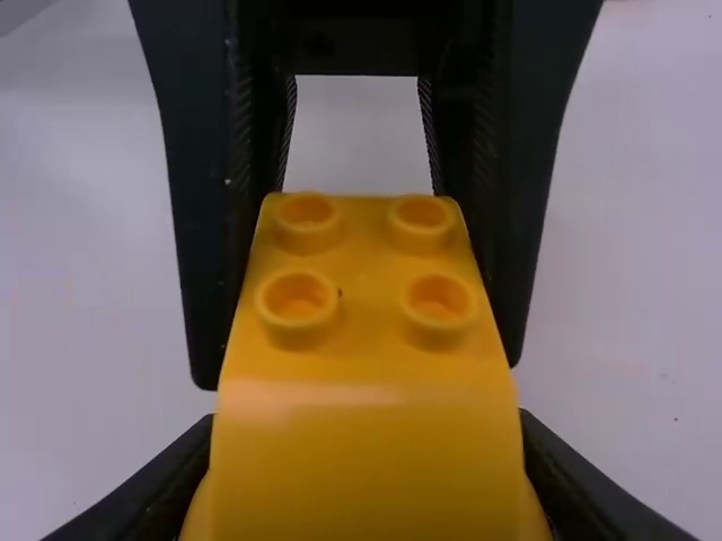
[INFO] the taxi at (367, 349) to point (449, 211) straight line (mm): 29
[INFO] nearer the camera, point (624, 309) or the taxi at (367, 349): taxi at (367, 349)
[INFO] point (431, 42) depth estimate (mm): 100
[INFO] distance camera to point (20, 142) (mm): 206
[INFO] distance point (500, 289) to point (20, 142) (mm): 240
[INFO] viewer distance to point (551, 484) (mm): 62
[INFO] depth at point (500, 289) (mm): 62
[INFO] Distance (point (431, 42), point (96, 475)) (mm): 127
